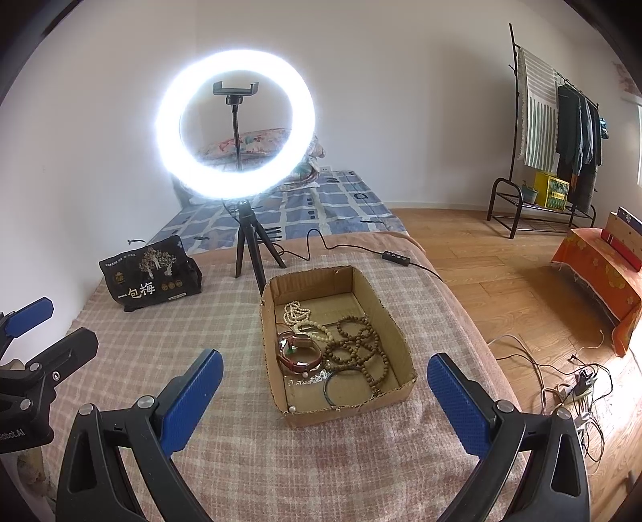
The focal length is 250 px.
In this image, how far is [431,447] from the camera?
226 millimetres

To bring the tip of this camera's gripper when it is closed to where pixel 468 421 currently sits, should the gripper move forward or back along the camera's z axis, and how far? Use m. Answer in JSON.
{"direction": "back", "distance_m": 0.066}

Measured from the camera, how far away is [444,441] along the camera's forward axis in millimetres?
230

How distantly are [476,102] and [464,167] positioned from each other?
1.902 feet

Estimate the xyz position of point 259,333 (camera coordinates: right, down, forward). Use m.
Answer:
(-0.109, 0.093, 0.407)

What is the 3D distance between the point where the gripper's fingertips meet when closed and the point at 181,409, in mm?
81

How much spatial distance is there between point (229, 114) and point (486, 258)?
5.963ft

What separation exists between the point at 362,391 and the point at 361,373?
0.031 metres

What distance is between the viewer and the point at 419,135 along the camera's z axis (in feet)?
4.783

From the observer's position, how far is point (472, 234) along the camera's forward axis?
4.627 ft

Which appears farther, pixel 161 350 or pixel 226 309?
pixel 226 309

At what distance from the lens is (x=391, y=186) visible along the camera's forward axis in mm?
1695

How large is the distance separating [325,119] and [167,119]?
4.630 ft

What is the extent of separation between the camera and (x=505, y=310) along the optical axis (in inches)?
33.00

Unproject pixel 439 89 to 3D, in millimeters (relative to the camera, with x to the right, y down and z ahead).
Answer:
(837, -1363, 1229)

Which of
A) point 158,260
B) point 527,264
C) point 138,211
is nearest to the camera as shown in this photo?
point 158,260

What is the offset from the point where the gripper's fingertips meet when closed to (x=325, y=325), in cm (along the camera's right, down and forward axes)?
(0.3, 4.0, 28.0)

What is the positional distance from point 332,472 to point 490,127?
2.274 metres

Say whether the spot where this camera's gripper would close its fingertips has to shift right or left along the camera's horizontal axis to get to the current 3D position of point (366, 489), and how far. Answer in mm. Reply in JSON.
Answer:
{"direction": "right", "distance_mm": 47}

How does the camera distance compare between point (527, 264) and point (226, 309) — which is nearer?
point (226, 309)

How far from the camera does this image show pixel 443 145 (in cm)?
149.2

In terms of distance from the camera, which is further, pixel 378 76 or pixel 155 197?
pixel 378 76

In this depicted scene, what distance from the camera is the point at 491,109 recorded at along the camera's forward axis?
1.260m

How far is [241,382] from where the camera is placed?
0.329 metres

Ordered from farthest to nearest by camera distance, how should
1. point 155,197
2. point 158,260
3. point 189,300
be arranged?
1. point 155,197
2. point 189,300
3. point 158,260

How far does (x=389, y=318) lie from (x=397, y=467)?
0.204 m

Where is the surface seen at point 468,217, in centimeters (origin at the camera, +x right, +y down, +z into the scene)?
(114.3, -49.0, 166.0)
